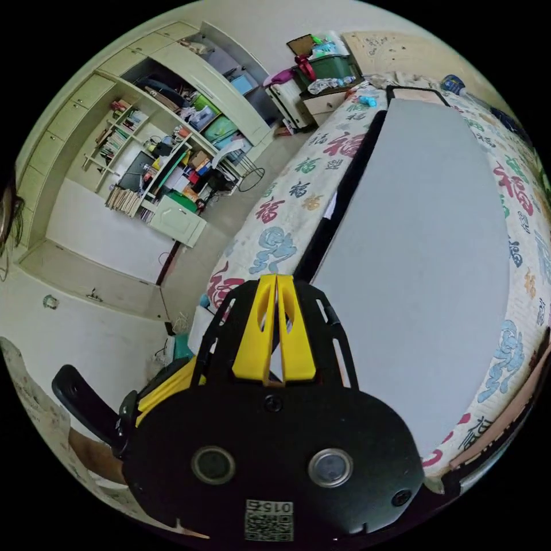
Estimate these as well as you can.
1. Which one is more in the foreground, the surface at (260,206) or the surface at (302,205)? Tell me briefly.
Should be the surface at (302,205).
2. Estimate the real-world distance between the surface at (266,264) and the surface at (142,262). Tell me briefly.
Straight line: 2.964 m.
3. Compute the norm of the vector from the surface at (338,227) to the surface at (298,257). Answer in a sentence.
That's roughly 0.147 m.
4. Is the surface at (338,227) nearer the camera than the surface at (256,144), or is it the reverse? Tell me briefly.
Should be the surface at (338,227).
